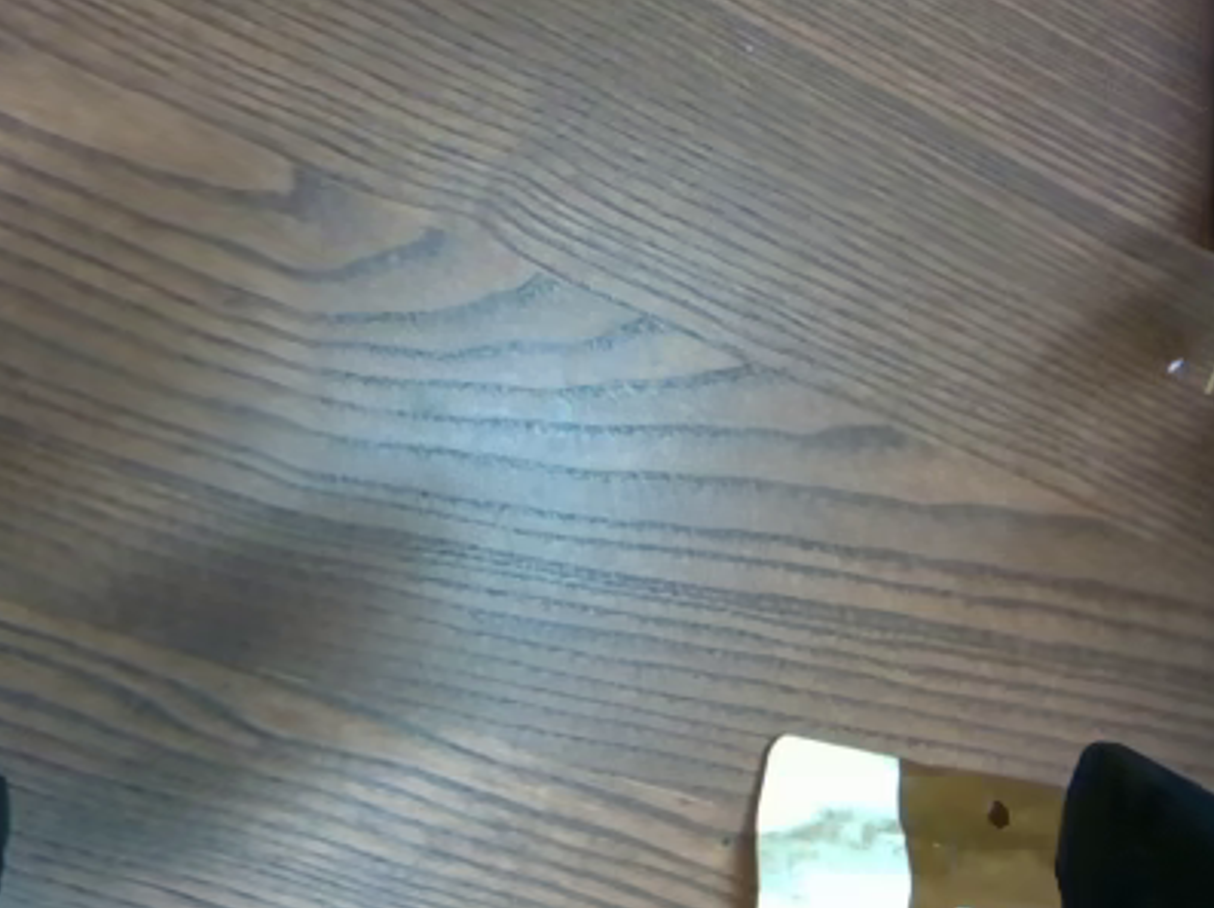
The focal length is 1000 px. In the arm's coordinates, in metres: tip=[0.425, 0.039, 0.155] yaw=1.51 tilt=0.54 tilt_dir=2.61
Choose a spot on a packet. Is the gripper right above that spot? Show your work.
Packet: pixel (906, 906)
Spot straight below the gripper: (346, 589)
Error right in the picture ≈ 0.152 m
Error up in the picture ≈ -0.089 m
Picture right, in the arm's axes = (cos(yaw), sin(yaw)) = (cos(1.51), sin(1.51)) = (0.061, 0.998)
Picture up, in the arm's axes = (-sin(yaw), cos(yaw)) = (-0.998, 0.061)
Move = error right × picture right + error up × picture up = 0.152 × (0.061, 0.998) + (-0.089) × (-0.998, 0.061) = (0.098, 0.146) m
New position = tip + move = (0.425, 0.039) + (0.098, 0.146) = (0.523, 0.185) m
Length of the move = √(0.098² + 0.146²) = 0.176 m
Lined up (within 0.02 m)? 0.176 ≥ 0.02, so no
